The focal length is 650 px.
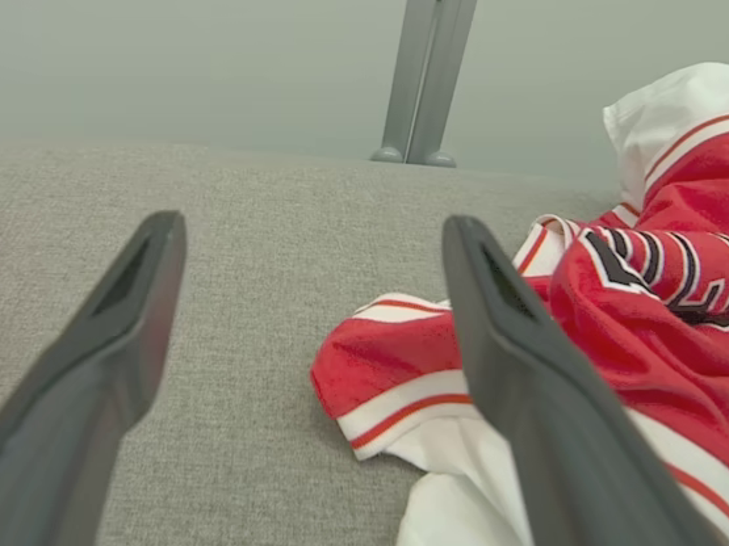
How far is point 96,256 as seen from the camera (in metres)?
0.308

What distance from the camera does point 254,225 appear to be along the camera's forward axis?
0.354 meters

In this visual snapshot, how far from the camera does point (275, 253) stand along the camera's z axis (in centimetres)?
33.3

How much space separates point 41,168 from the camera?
381 mm

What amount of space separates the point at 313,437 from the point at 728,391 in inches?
5.44

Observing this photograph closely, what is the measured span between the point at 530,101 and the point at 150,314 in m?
0.736

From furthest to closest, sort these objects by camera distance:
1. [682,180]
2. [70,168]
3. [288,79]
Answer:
[288,79] > [70,168] > [682,180]

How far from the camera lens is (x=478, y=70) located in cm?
72.5

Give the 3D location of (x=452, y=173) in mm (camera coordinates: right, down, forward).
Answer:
(62, -72, 463)

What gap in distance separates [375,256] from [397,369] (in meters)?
0.114

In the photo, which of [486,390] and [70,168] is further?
[70,168]

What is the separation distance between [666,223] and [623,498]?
0.883 feet

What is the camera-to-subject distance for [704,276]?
0.835 feet

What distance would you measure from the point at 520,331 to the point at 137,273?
0.170 feet

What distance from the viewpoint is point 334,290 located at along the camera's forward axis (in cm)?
31.6

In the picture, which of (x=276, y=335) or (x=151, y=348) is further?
(x=276, y=335)

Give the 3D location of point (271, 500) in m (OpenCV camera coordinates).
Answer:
(-0.032, 0.077, 0.225)

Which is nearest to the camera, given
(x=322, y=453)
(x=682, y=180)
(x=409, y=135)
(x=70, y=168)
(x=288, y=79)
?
(x=322, y=453)

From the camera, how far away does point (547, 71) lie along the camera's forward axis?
73.4cm

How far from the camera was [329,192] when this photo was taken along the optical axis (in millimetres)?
402

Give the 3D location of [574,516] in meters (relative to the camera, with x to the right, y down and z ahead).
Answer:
(0.020, 0.023, 0.067)

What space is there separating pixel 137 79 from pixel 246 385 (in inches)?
21.42

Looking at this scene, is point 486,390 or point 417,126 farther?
point 417,126
